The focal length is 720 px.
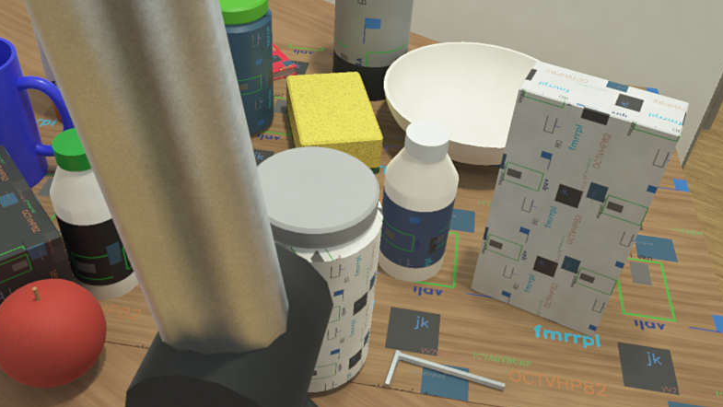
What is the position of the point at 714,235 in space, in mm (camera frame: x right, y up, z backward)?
(859, -77, -1780)

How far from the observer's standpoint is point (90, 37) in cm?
20.9

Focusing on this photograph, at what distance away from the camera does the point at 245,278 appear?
11.24 inches

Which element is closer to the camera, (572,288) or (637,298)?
(572,288)

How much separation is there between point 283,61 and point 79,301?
39.4 centimetres

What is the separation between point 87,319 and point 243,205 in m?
0.225

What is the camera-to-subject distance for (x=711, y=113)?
208.6 cm

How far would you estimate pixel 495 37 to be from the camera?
1.042m

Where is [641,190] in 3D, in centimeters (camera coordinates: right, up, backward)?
(16.7, 0.8, -43.5)

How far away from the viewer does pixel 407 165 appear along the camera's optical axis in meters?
0.497

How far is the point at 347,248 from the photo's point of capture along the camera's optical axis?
1.286 feet

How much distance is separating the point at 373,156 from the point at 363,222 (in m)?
0.249

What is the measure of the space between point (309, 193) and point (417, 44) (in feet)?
1.567

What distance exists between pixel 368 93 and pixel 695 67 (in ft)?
1.478

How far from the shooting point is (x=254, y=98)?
0.649 meters

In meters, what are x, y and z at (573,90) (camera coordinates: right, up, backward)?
(0.126, 0.067, -0.433)

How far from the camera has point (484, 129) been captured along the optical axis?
2.307 feet

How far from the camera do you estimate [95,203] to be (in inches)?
18.26

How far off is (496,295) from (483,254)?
0.126 feet
